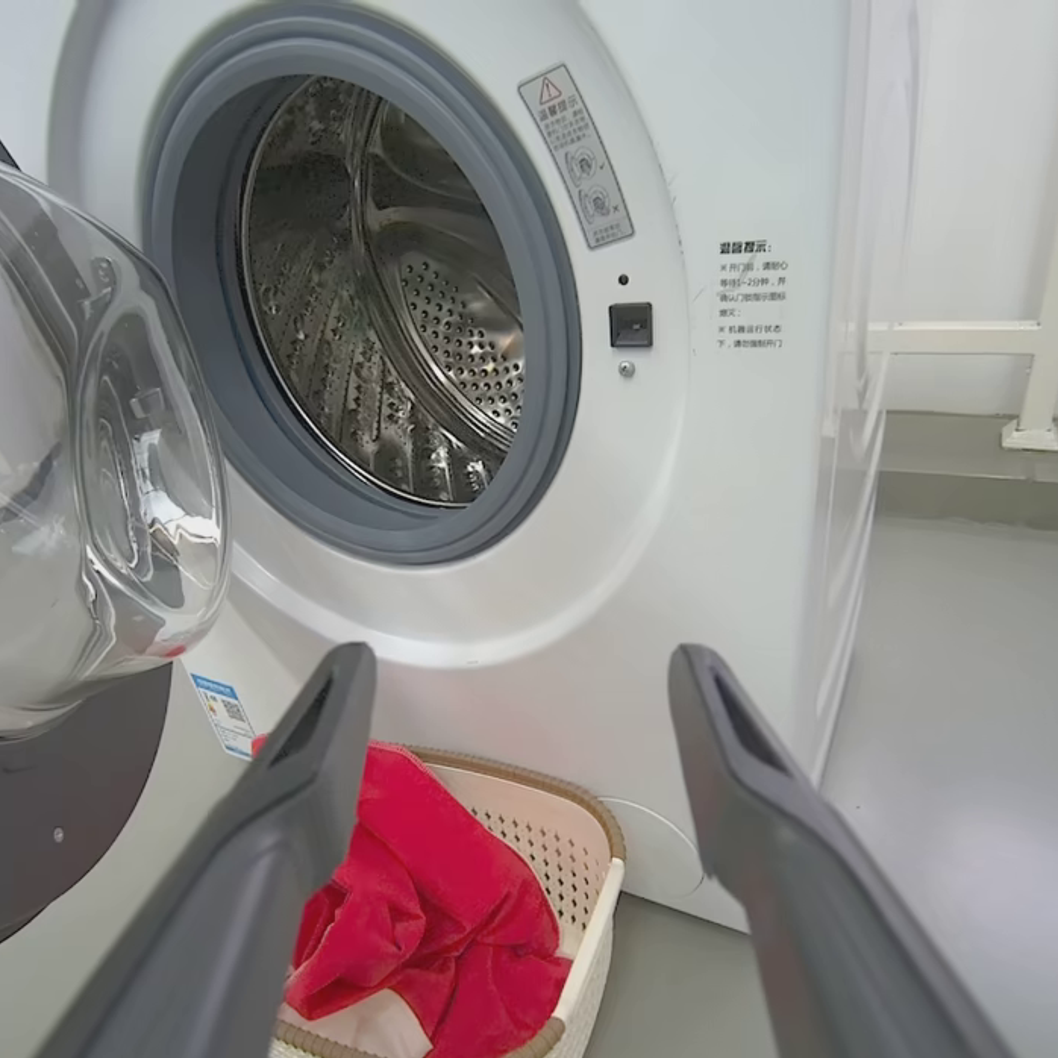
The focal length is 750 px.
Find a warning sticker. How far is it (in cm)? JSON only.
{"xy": [549, 93], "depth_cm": 34.5}
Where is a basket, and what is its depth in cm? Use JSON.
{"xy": [549, 816], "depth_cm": 55.6}
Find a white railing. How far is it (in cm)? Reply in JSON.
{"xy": [1054, 338], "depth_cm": 96.4}
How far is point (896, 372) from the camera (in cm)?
112.7
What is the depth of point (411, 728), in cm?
61.5
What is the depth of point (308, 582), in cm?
61.7
